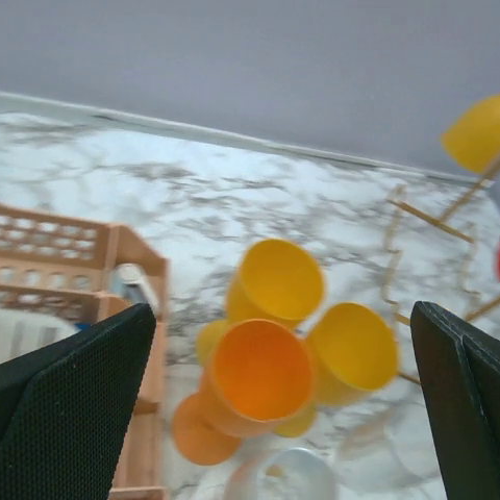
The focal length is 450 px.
Advance the TCP 10 centimeters along its approach direction: would it remain short of the orange disc @ [205, 445]? (Y/N) N
The orange disc @ [205, 445], left or right of the fingertips, and how much? (Unit: cm) Probably 9.0 centimeters left.
